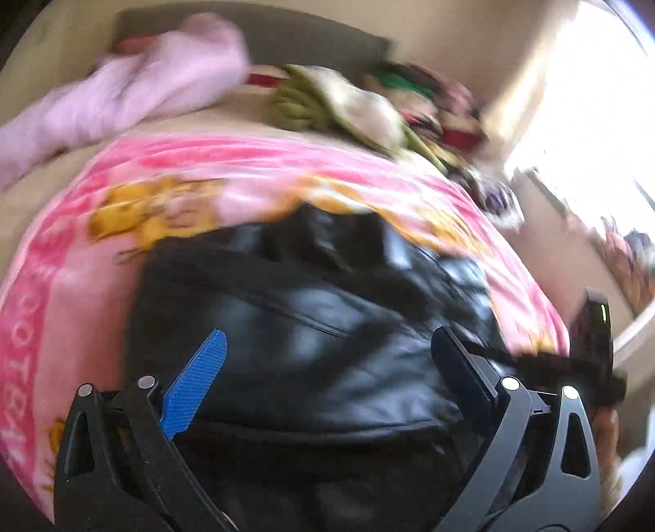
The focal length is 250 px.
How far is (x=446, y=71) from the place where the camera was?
5.634 ft

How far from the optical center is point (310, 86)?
0.666 metres

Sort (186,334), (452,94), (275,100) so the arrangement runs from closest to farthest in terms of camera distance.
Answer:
(186,334) < (275,100) < (452,94)

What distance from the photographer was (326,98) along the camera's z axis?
68.4 centimetres

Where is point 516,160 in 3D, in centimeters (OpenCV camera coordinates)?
(139.0, -73.7, 135.1)

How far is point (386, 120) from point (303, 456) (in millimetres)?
926

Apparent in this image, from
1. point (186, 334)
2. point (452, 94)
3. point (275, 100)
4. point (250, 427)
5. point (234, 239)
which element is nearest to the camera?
point (250, 427)

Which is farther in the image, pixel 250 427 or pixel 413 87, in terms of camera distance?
pixel 413 87

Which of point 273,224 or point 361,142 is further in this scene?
point 361,142

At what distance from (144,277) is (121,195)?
0.201 metres

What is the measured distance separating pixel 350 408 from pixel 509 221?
1.627 metres

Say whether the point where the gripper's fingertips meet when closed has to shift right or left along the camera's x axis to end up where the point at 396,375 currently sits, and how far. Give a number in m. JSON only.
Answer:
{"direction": "right", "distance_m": 0.062}

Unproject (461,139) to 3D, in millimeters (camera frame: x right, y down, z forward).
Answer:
(964, -868, 1472)

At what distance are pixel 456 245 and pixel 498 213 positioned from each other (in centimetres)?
122.3

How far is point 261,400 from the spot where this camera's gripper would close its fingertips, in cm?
7.7

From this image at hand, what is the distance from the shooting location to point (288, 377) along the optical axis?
172mm

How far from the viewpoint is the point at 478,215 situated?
670mm

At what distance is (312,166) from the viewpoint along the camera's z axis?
1.675ft

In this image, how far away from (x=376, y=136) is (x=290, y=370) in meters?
0.791

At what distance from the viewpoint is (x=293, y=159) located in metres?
0.511

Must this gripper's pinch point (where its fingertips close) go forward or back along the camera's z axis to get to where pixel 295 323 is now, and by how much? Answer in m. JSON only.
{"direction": "forward", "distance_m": 0.074}

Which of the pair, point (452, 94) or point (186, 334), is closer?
point (186, 334)

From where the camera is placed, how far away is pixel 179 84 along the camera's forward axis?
0.499 meters

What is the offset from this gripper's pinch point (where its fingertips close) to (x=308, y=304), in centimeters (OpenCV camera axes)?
(-1.7, 0.4, 9.2)

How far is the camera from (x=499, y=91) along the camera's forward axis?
1.283 meters

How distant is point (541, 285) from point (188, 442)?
1982mm

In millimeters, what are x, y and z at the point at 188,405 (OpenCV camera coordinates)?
(-49, 51, 69)
